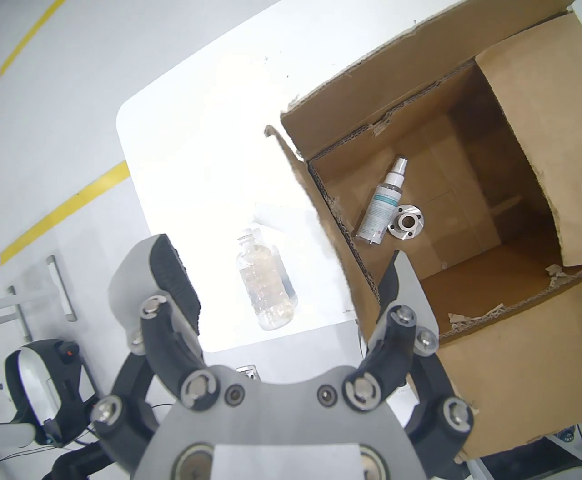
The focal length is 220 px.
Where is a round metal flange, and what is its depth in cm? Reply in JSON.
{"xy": [406, 221], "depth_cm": 34.6}
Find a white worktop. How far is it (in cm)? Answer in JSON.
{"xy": [204, 158], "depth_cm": 40.7}
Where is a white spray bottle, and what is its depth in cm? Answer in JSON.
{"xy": [384, 204], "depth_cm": 33.3}
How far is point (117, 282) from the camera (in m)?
0.091
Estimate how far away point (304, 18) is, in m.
0.336
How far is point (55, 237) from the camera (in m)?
1.335
